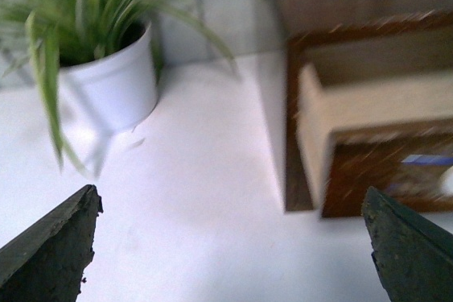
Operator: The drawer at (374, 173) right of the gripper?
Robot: Yep.
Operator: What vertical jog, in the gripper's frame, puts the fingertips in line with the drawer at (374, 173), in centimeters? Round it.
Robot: Down by 5 centimetres.
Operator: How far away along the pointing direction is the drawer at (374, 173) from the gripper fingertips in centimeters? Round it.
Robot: 8 centimetres.
